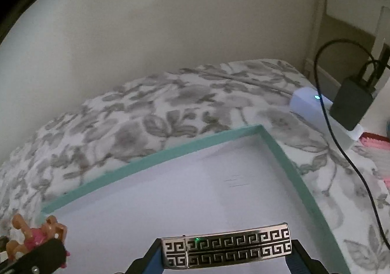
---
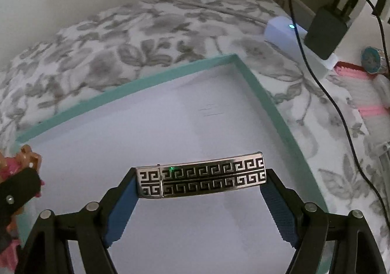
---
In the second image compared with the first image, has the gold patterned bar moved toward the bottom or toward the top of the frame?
toward the top
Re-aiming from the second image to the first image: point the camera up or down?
up
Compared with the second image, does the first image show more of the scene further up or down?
up
